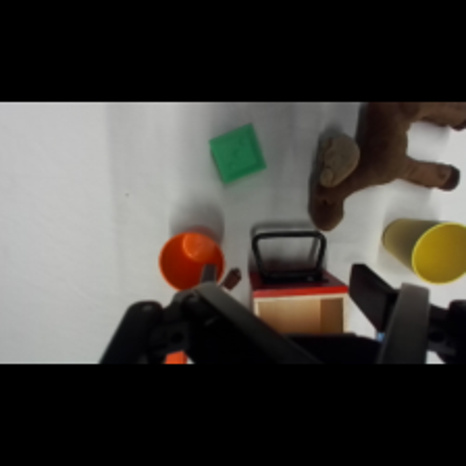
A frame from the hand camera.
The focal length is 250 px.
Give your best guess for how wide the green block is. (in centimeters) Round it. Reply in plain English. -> Best guess: 5 cm.
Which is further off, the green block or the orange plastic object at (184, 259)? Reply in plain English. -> My answer is the orange plastic object.
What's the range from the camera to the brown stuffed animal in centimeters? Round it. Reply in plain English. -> It's roughly 31 cm from the lens.
